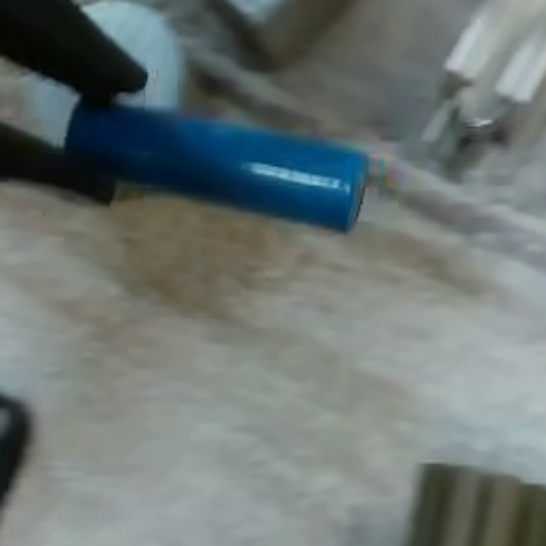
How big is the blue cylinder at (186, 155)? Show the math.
Physical size ≈ 6.6 cm
Edge pixels: (67, 130), (362, 193)
Apparent size = √((362 − 67)² + (193 − 130)²) = 302 px
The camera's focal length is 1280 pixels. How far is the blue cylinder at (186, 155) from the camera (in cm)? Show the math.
Distance from the camera = focal length × physical size ÷ apparent size = 1280 × 6.6 ÷ 302 = 28.0 cm
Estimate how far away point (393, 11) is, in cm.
38.8
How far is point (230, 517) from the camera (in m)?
0.37
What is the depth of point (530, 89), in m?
0.35
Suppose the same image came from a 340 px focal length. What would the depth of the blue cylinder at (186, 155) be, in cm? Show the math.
Distance from the camera = focal length × physical size ÷ apparent size = 340 × 6.6 ÷ 302 = 7.4 cm
